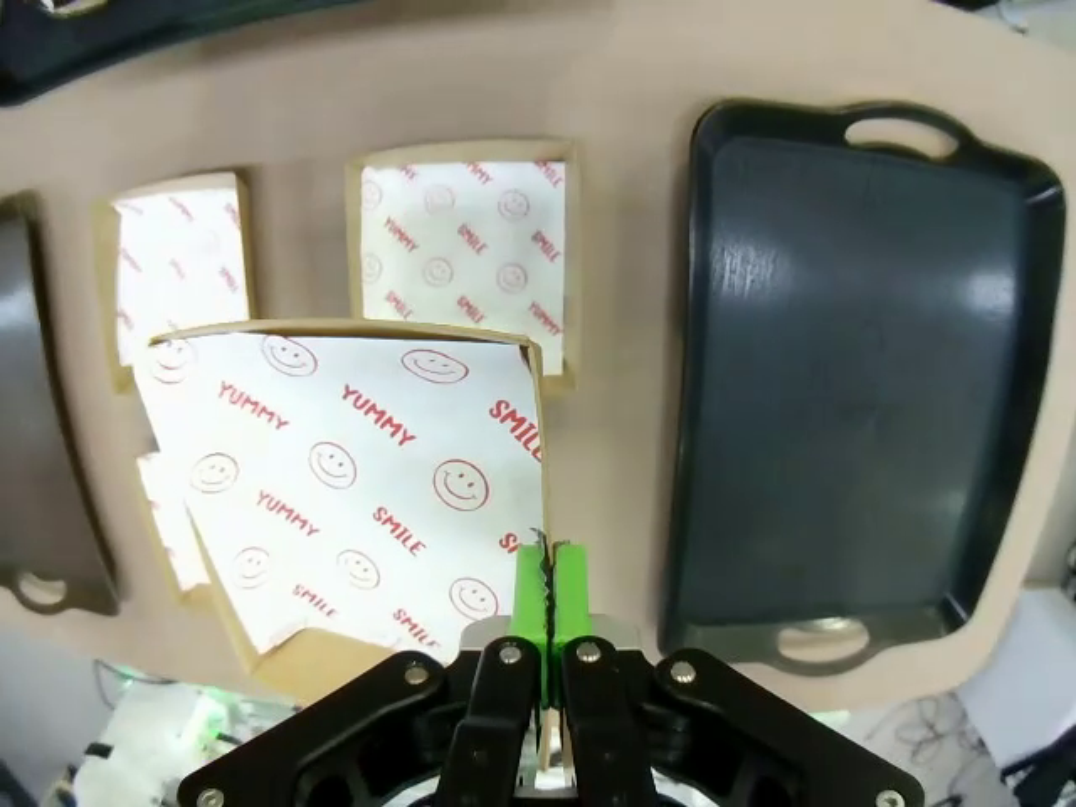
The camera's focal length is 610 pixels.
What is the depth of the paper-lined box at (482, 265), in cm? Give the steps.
Physical span ≈ 14.0 cm
Edges: (349, 268), (576, 264)
Span in the image = √((576 − 349)² + (268 − 264)²) = 227 px
Distance from the camera = focal length × physical span / span in the image = 610 × 14.0 / 227 = 37.6 cm
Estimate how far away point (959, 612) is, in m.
0.422
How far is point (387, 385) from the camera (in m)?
0.140
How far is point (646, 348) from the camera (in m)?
0.374
